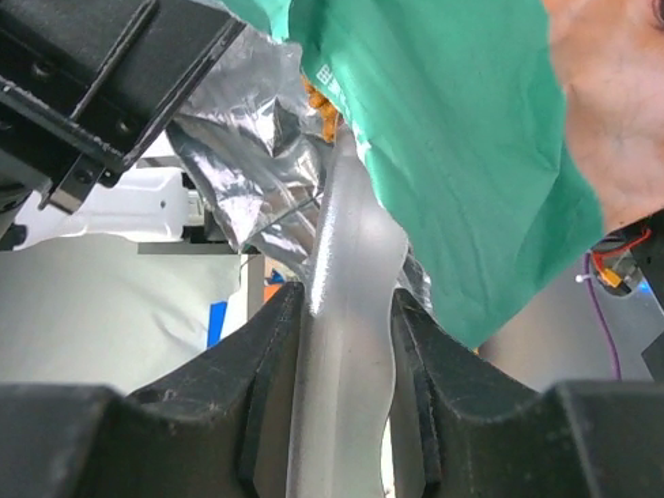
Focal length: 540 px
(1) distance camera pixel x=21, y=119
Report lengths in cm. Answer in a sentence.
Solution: Pixel x=21, y=119 sits 18.6 cm from the camera.
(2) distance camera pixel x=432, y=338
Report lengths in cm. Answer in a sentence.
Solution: Pixel x=432, y=338 sits 10.0 cm from the camera.
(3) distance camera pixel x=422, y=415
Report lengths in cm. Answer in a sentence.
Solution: Pixel x=422, y=415 sits 7.1 cm from the camera.
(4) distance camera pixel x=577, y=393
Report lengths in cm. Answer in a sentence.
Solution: Pixel x=577, y=393 sits 3.3 cm from the camera.
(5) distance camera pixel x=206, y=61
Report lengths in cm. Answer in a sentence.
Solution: Pixel x=206, y=61 sits 17.2 cm from the camera.
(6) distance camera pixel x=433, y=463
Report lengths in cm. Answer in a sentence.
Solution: Pixel x=433, y=463 sits 6.3 cm from the camera.
